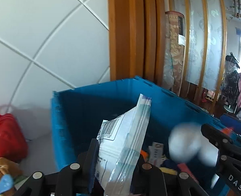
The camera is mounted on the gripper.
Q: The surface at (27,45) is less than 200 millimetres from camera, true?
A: no
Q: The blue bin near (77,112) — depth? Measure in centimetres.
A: approximately 51.7 centimetres
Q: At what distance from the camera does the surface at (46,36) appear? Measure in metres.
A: approximately 0.477 metres
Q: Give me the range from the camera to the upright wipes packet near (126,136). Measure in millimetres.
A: approximately 84 millimetres
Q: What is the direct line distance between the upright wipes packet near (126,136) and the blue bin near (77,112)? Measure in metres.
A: approximately 0.474 metres
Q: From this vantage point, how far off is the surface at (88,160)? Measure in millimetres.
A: approximately 80 millimetres
